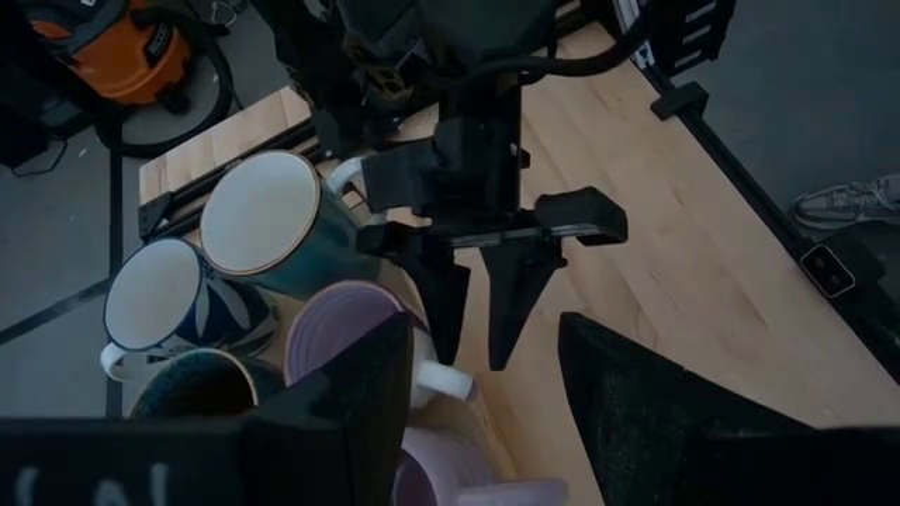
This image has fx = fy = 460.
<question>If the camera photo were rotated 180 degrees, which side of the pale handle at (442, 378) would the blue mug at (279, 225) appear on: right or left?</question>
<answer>right</answer>
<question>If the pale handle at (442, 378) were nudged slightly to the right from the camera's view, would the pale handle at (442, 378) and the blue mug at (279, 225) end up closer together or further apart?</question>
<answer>further apart</answer>
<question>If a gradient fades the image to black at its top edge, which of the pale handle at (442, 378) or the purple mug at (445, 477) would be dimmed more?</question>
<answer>the pale handle</answer>
